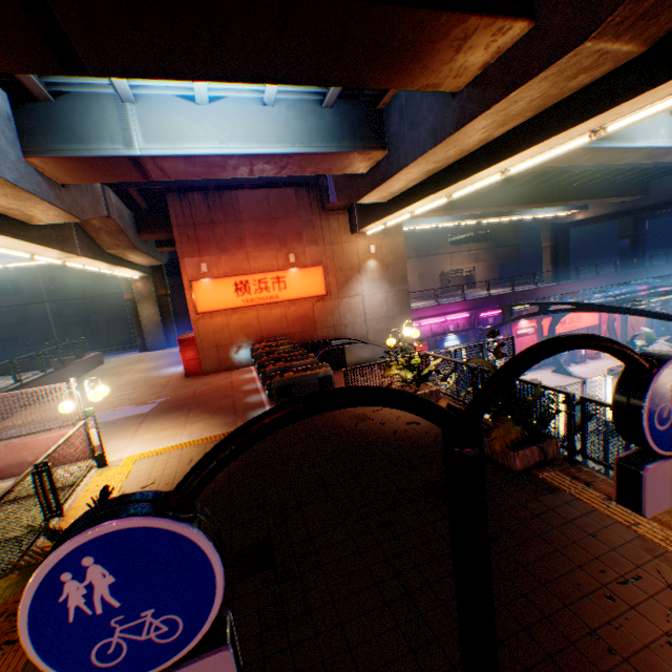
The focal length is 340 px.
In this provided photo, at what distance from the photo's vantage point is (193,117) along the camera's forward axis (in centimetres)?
901

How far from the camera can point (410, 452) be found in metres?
7.24

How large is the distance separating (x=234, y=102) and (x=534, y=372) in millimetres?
29796

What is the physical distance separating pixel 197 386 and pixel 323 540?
37.9 ft

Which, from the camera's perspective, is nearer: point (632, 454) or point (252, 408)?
point (632, 454)

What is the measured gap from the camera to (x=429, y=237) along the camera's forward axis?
48.2 metres

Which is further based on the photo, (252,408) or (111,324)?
(111,324)

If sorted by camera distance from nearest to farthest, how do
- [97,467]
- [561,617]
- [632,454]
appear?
[632,454] → [561,617] → [97,467]

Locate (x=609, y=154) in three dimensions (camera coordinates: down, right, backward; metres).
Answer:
(-7.97, 12.03, -14.78)

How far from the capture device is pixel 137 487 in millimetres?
7277

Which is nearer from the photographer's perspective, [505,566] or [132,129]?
[505,566]

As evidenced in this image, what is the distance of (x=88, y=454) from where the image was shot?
887 centimetres

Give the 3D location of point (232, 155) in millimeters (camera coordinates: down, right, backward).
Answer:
(-5096, -2927, -9508)

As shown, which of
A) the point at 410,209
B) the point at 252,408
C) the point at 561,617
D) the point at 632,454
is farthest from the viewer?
the point at 410,209

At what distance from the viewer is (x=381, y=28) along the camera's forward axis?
536 cm

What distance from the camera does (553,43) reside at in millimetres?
5414

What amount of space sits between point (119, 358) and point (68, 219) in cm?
1916

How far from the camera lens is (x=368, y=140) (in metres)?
10.6

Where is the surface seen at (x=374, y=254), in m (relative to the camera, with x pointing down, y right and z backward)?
(-4.66, 2.20, -19.25)

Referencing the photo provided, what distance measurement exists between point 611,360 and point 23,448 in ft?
126

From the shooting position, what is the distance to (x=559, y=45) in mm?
5348

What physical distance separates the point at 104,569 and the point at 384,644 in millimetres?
3809

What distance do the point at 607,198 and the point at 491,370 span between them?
33076 mm
